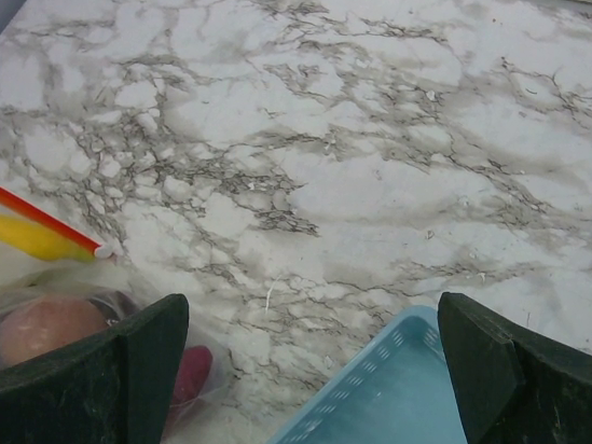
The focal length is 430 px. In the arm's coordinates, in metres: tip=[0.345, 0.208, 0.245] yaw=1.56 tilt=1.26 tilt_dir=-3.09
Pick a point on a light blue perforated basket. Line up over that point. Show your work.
Light blue perforated basket: at (376, 440)
Where the gripper would land: (357, 354)
Offset right in the image ≈ 0.004 m
Offset up in the image ≈ -0.057 m
Image right, in the arm's axes = (cos(yaw), sin(yaw)) = (cos(1.56), sin(1.56)) = (0.011, 1.000)
Image up, in the arm's axes = (-sin(yaw), cos(yaw)) = (-1.000, 0.011)
Move = offset right · image right + offset up · image up = 0.004 · (0.011, 1.000) + (-0.057) · (-1.000, 0.011) = (0.057, 0.003) m
New position = tip + move = (0.345, 0.208) + (0.057, 0.003) = (0.402, 0.211) m
Length of the move = √(0.057² + 0.003²) = 0.057 m
Lined up already (within 0.02 m)? 0.057 ≥ 0.02, so no
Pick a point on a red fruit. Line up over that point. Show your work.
Red fruit: at (196, 359)
Where the gripper would land: (357, 354)
Offset right in the image ≈ -0.137 m
Offset up in the image ≈ 0.006 m
Image right, in the arm's axes = (cos(yaw), sin(yaw)) = (cos(1.56), sin(1.56)) = (0.011, 1.000)
Image up, in the arm's axes = (-sin(yaw), cos(yaw)) = (-1.000, 0.011)
Move = offset right · image right + offset up · image up = -0.137 · (0.011, 1.000) + 0.006 · (-1.000, 0.011) = (-0.008, -0.137) m
New position = tip + move = (0.345, 0.208) + (-0.008, -0.137) = (0.337, 0.071) m
Length of the move = √((-0.008)² + (-0.137)²) = 0.137 m
Lined up already (within 0.02 m)? 0.137 ≥ 0.02, so no
